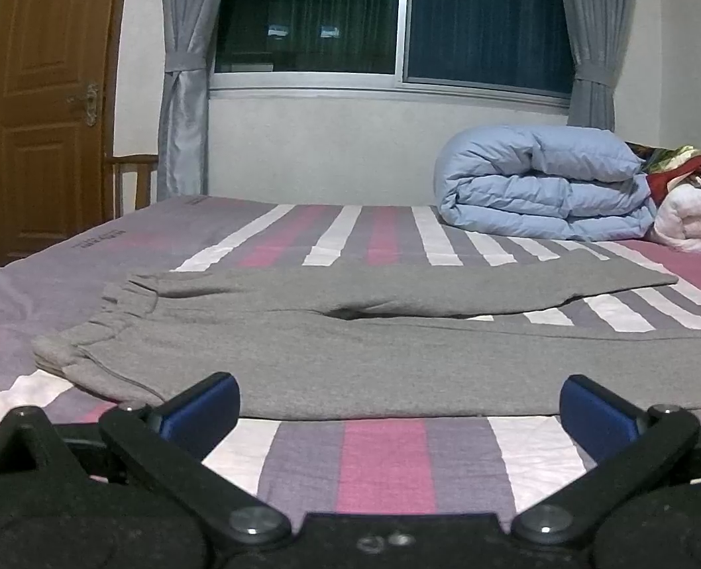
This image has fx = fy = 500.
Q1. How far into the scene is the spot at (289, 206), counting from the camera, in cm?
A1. 144.5 centimetres.

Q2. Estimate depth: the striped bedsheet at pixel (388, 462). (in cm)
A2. 29.3 centimetres.

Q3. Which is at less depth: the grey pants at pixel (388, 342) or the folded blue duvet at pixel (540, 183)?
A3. The grey pants.

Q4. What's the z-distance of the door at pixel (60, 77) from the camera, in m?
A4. 1.780 metres.

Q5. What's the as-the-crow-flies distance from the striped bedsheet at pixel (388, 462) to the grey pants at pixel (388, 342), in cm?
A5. 19.4 centimetres.

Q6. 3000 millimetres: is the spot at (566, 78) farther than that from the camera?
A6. No.

